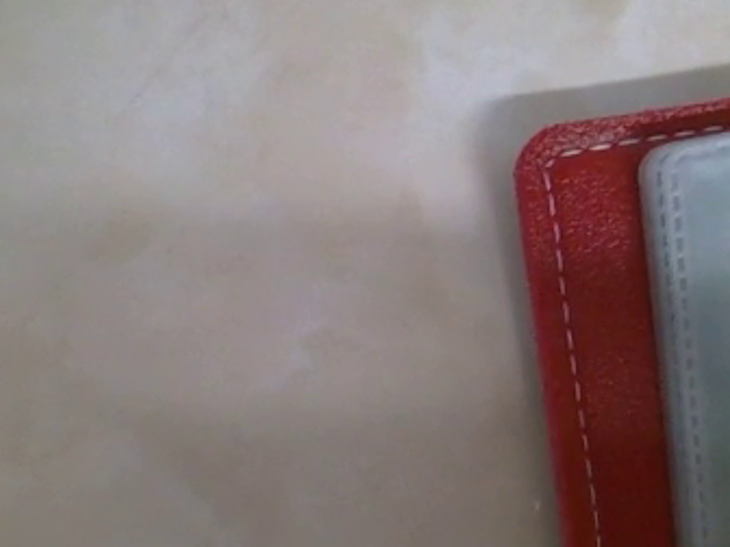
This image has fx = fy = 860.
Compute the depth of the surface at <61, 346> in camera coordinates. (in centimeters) approximately 9.9 centimetres
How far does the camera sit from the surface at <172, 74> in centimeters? approximately 10.0 centimetres
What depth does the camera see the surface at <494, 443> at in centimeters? approximately 10.1 centimetres
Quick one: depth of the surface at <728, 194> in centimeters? approximately 9.7 centimetres
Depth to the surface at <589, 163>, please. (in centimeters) approximately 10.0 centimetres
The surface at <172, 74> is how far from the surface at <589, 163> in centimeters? approximately 4.9 centimetres
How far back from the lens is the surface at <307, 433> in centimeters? approximately 10.0 centimetres
